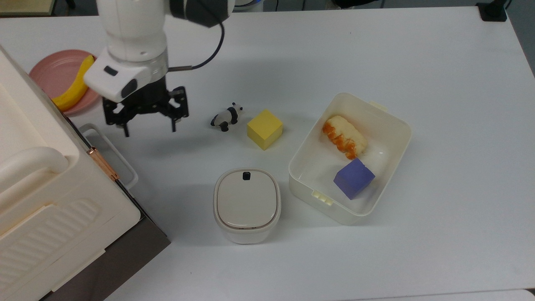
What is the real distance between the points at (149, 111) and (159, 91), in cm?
7.8
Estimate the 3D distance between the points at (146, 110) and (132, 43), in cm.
18.1
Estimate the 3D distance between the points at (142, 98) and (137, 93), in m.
0.013
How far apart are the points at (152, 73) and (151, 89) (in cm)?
4.0
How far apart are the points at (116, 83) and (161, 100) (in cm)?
13.1
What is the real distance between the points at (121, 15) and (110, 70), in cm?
9.9
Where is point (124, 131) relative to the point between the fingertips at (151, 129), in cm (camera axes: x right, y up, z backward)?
-4.2, -0.5, 2.6
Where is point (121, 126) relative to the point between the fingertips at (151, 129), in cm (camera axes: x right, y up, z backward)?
-4.3, 0.3, 4.1
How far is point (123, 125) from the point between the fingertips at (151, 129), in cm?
6.1
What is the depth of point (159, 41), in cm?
53.6
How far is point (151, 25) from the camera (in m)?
0.497
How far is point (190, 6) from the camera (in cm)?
53.9
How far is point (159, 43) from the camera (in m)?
0.539
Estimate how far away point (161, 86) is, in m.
0.613
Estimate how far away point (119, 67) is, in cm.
53.9
